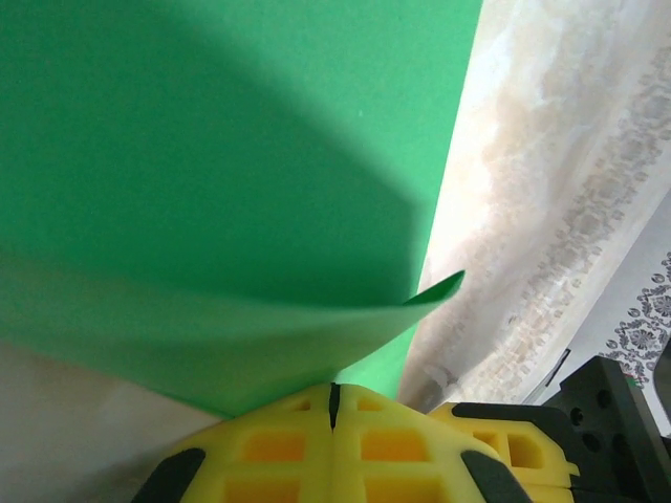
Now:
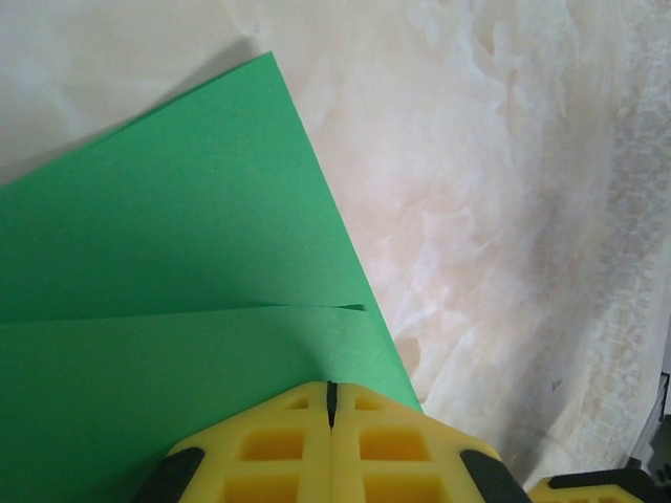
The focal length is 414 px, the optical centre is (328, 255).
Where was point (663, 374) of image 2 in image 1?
[567, 349]
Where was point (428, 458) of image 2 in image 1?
on the gripper
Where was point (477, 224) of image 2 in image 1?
[555, 63]
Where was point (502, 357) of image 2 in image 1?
[493, 263]
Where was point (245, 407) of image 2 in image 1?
moved
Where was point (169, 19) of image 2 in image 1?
out of view
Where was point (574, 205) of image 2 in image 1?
[619, 126]
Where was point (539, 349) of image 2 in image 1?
[520, 274]
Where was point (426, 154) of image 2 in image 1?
out of view
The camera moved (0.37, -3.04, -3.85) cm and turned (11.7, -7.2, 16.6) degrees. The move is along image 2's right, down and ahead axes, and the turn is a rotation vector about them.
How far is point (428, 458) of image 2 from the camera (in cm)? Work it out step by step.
Same point in image 1: it moves with the camera, so can't triangulate
Estimated depth ~ 6.3 cm
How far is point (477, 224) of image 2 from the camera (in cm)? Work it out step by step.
Same point in image 1: (555, 63)
Lens distortion: small
Without the rotation = (555, 63) rotated by (-11.7, 7.2, -16.6) degrees = (550, 86)
Parallax in y = 86 - 224 = -138 px
Pixels from centre = 86 - 255 = -169 px
Depth = (focal length * move down - pixels from centre * move ahead) / parallax = (414 * (-3.04) - (-169) * (-3.85)) / (-138) = (-1258.56 - 650.65) / (-138) = -1909.21 / (-138) = 13.8 cm
